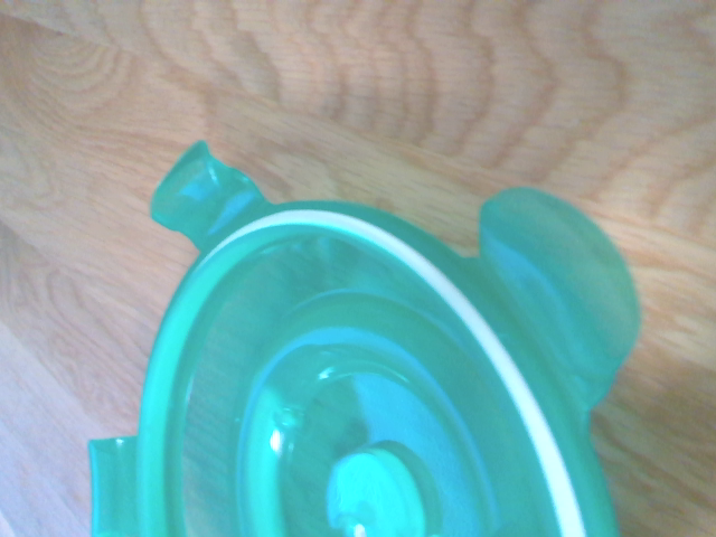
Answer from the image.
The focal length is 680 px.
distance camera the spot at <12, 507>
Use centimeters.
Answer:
About 36.2 centimeters from the camera.
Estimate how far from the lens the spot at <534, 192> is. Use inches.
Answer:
It's roughly 6.0 inches from the lens.
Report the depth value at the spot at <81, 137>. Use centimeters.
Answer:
Roughly 29.0 centimeters from the viewpoint.
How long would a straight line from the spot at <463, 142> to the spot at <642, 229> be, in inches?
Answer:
~1.9 inches
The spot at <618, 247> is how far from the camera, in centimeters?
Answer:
I'd say 14.0 centimeters.
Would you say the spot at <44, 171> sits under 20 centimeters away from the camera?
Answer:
no
